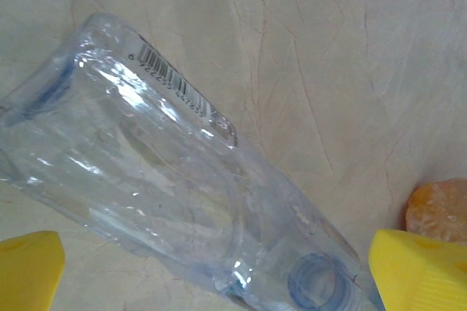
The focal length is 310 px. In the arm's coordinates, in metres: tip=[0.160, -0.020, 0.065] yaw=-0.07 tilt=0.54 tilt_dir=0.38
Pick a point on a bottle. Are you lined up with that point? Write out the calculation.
Bottle: pixel (107, 137)
Where the gripper would land: (170, 198)
Offset right in the picture: about -0.023 m
Offset up in the picture: about 0.029 m
Picture right, in the arm's axes = (cos(yaw), sin(yaw)) = (cos(-0.07), sin(-0.07)) = (0.998, -0.070)
Picture up, in the arm's axes = (-sin(yaw), cos(yaw)) = (0.070, 0.998)
Move = offset right * picture right + offset up * picture up = -0.023 * (0.998, -0.070) + 0.029 * (0.070, 0.998) = (-0.021, 0.031) m
New position = tip + move = (0.160, -0.020) + (-0.021, 0.031) = (0.139, 0.011) m
Length of the move = sqrt((-0.021)^2 + 0.031^2) = 0.037 m
Lined up (within 0.02 m)? 0.037 >= 0.02, so no
